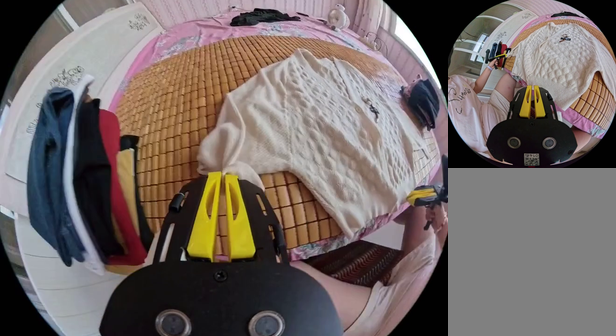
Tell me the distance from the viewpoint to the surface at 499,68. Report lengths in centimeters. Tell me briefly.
Roughly 63.2 centimetres from the viewpoint.
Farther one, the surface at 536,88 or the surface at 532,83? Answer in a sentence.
I'd go with the surface at 532,83.
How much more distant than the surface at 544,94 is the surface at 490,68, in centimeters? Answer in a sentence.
The gap is 24.2 centimetres.
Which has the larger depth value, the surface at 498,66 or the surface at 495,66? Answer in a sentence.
That would be the surface at 498,66.
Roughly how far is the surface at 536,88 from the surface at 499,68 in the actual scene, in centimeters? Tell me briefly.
77.7 centimetres
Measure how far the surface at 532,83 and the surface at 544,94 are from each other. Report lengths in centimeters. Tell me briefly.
Best guess: 14.4 centimetres.
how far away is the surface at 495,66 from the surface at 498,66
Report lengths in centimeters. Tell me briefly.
Around 29.4 centimetres, point to point.
